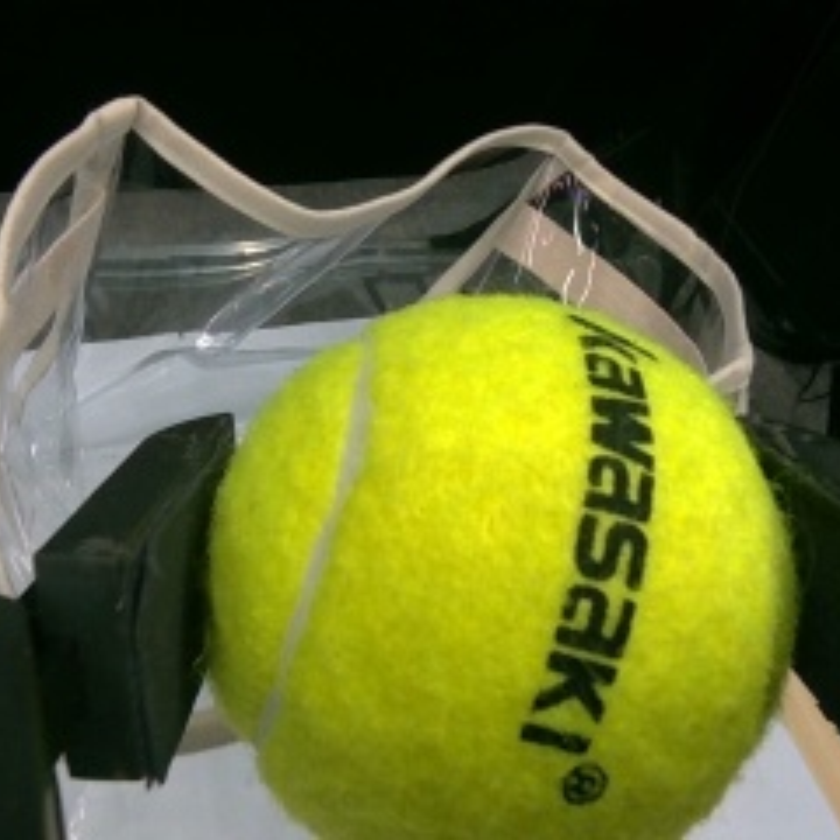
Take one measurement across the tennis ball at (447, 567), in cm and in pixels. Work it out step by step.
Real size ≈ 5.9 cm
Edges: (211, 567), (792, 567)
Apparent size = 792 − 211 = 581 px
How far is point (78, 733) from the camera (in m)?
0.070
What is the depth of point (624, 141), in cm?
149.0
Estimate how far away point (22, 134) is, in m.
0.981
